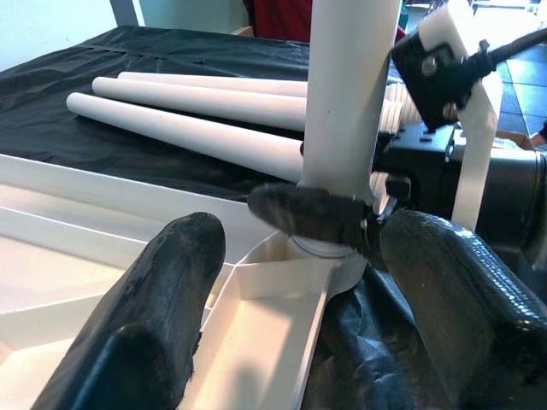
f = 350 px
Input: Depth comparison between the spot at x=251, y=170 and the spot at x=81, y=125: which is farther?
Output: The spot at x=81, y=125.
Input: From this vantage point, how far off is the spot at x=461, y=252? Measure in cm.
Output: 6.9 cm.
Input: Tell me the depth offset from the spot at x=513, y=186 to the spot at x=190, y=94. Measure in cm.
Output: 29.4 cm.
Input: dist the spot at x=461, y=252 to the spot at x=190, y=94? Measure in cm.
Output: 42.1 cm.
Input: Where along the depth axis is the spot at x=450, y=43, counting from the camera? Measure in cm.
Output: 13.0 cm.
Input: Tell me how far into the scene the spot at x=400, y=375 sits, measured from the camera. Measure in cm.
Output: 18.6 cm.
Input: Taking depth into account, what's the distance between the spot at x=400, y=375 and the spot at x=81, y=125? Measure in cm.
Output: 42.1 cm.
